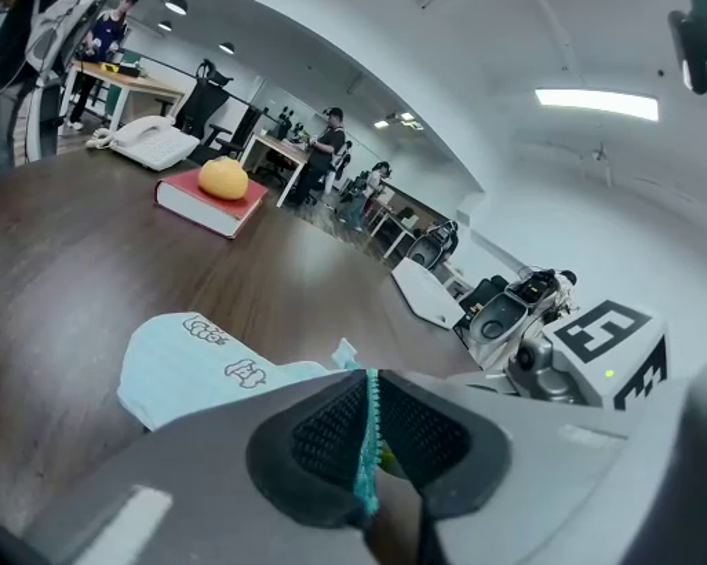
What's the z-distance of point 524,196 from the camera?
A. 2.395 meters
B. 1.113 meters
A. 2.395 meters
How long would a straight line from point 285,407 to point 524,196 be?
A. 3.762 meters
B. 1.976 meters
A. 3.762 meters
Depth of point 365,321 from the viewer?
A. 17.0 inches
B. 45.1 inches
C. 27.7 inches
A. 17.0 inches
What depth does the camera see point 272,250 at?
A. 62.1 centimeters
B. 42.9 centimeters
B. 42.9 centimeters
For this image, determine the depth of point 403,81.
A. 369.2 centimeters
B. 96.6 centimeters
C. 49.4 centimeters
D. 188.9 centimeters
D. 188.9 centimeters
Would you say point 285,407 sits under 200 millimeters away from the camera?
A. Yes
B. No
A. Yes
